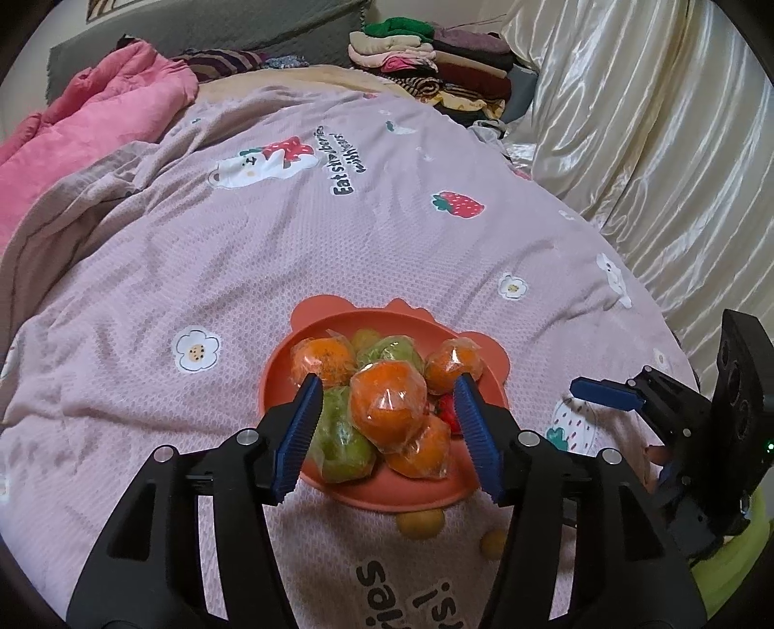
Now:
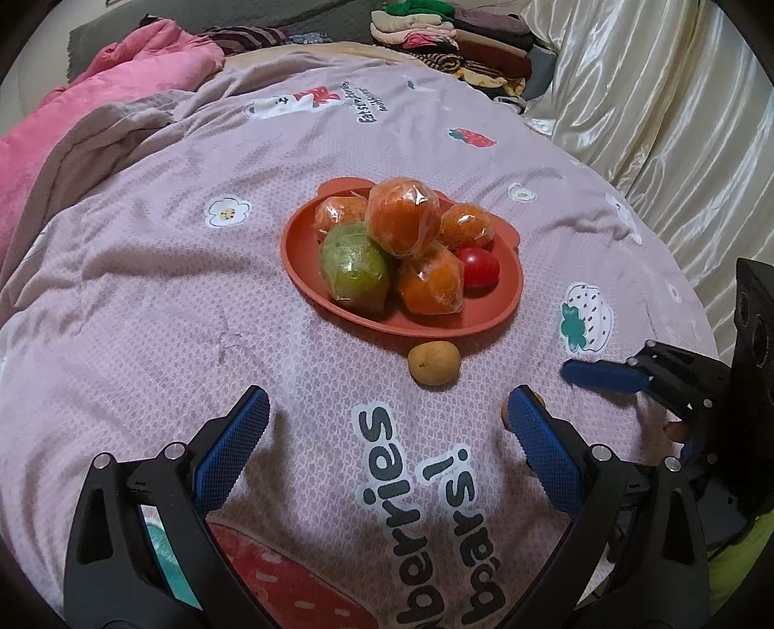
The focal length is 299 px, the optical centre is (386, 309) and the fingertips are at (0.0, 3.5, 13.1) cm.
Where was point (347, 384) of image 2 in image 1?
[343, 549]
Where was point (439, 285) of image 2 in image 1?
[425, 463]
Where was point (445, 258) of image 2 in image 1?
[431, 433]
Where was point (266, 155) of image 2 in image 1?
[231, 260]
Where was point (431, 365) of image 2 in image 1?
[417, 528]
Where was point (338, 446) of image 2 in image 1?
[342, 593]
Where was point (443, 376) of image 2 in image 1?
[429, 533]
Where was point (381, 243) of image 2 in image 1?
[367, 437]
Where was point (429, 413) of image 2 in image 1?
[416, 559]
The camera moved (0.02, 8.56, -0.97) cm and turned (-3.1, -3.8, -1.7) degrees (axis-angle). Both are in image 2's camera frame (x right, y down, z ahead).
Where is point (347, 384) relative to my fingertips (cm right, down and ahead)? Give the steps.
Same point in image 1: (343, 549)
Lens distortion: too large to triangulate
Depth ≈ 14.1 cm
Right of the camera = (x - centre x) * depth / focal length = (347 - 386) * 14.1 / 299 = -1.8 cm
Down from the camera = (y - centre y) * depth / focal length = (384 - 309) * 14.1 / 299 = 3.5 cm
Offset = (right, down, depth) - fingertips = (-1.8, 3.5, 14.1) - (0.0, 3.5, 13.1) = (-1.8, 0.0, 1.0) cm
Would the fingertips close on that exact spot? maybe
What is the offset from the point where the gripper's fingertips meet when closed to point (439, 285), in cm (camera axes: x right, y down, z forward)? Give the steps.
Same point in image 1: (425, 463)
Lens distortion: too large to triangulate
Depth ≈ 15.3 cm
Right of the camera = (x - centre x) * depth / focal length = (439 - 386) * 15.3 / 299 = 2.7 cm
Down from the camera = (y - centre y) * depth / focal length = (285 - 309) * 15.3 / 299 = -1.2 cm
Offset = (right, down, depth) - fingertips = (2.7, -1.2, 15.3) - (0.0, 3.5, 13.1) = (2.7, -4.7, 2.2) cm
Would the fingertips close on that exact spot? no
